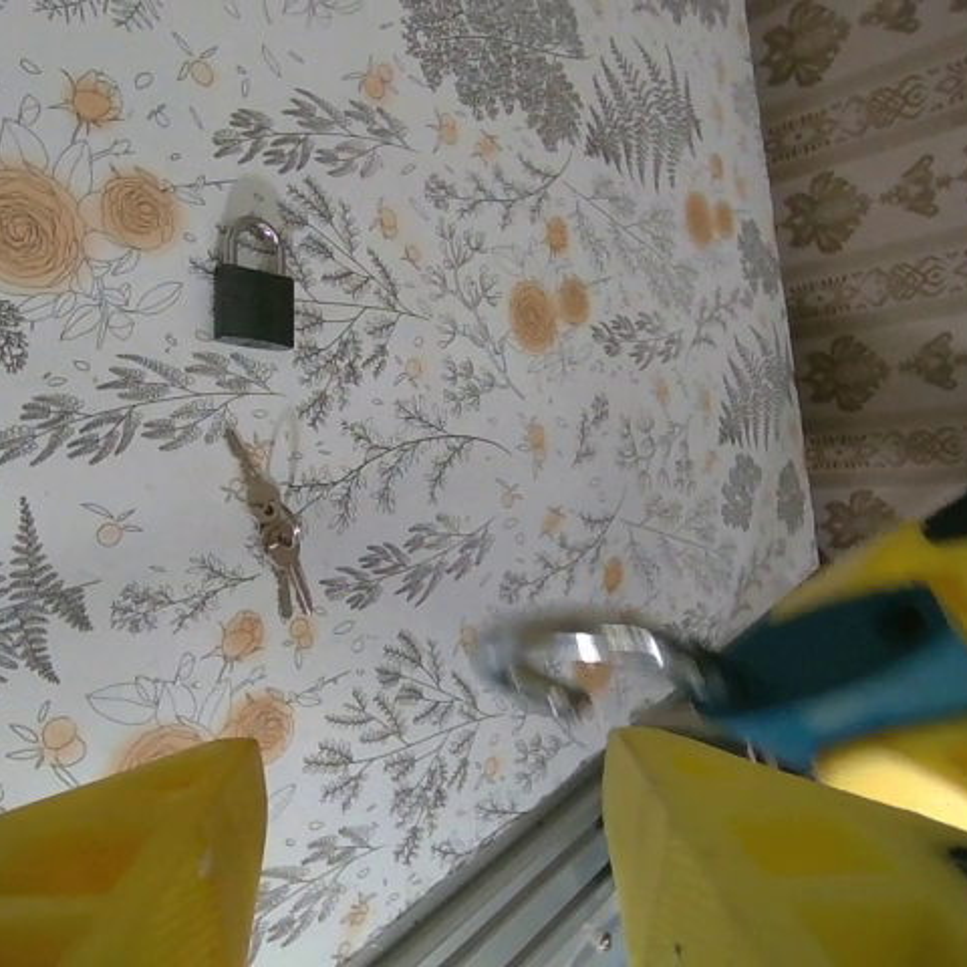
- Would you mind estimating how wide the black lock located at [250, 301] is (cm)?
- I'd say 3.1 cm.
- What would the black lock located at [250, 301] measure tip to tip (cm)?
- I make the black lock located at [250, 301] about 5.3 cm.
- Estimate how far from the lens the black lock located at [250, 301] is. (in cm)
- Depth: 29.8 cm.
